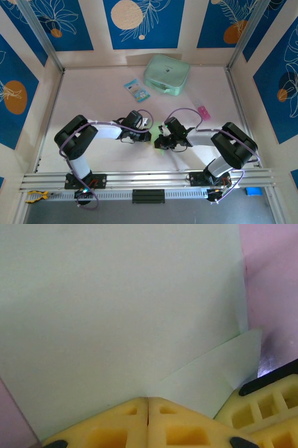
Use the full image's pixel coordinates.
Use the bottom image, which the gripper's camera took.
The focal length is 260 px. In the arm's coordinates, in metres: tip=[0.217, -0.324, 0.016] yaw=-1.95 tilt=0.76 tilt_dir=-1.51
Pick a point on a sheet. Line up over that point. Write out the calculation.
Sheet: at (97, 274)
Spot straight below the gripper: (143, 408)
Offset right in the image ~ -0.017 m
Offset up in the image ~ 0.048 m
Image right, in the arm's axes = (cos(yaw), sin(yaw)) = (cos(-1.95), sin(-1.95)) = (-0.370, -0.929)
Image up, in the arm's axes = (-sin(yaw), cos(yaw)) = (0.929, -0.370)
Move = offset right * image right + offset up * image up = -0.017 * (-0.370, -0.929) + 0.048 * (0.929, -0.370) = (0.051, -0.002) m
Target = tip + move = (0.217, -0.324) + (0.051, -0.002) = (0.268, -0.326) m
Length of the move = sqrt(0.051**2 + (-0.002)**2) = 0.051 m
Lined up already (within 0.02 m)? 0.051 >= 0.02, so no
